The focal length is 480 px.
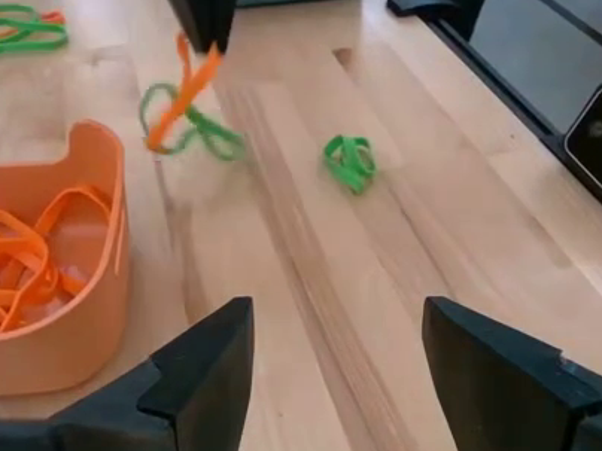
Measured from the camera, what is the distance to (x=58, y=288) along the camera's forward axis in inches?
7.89

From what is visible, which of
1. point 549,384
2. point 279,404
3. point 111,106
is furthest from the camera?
point 111,106

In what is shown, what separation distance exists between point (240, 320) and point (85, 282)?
5.77 inches

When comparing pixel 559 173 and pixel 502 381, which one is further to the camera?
pixel 559 173

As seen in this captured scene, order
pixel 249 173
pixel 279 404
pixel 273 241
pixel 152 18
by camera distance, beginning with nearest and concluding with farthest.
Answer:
pixel 279 404 → pixel 273 241 → pixel 249 173 → pixel 152 18

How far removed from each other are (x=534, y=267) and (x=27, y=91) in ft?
1.045

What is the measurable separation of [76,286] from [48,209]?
4.3 cm

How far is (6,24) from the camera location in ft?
1.159

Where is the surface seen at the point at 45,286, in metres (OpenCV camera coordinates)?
(-0.104, 0.025, 0.194)

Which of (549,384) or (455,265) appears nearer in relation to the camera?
(549,384)

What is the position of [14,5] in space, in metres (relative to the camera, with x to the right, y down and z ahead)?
(-0.218, -0.167, 0.366)

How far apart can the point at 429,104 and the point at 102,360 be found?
9.91 inches

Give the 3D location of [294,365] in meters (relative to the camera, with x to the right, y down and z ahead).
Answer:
(-0.003, 0.057, 0.196)

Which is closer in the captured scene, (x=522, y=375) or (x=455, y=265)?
(x=522, y=375)

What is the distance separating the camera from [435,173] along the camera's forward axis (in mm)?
279

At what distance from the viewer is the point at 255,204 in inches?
9.99

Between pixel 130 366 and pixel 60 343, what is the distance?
48mm

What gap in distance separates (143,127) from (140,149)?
21 millimetres

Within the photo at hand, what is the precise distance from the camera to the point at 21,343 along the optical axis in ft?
0.455

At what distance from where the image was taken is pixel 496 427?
2.94 inches

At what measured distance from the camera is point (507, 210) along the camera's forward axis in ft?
0.858

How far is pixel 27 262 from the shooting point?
0.206 m

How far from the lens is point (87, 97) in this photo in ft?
1.014
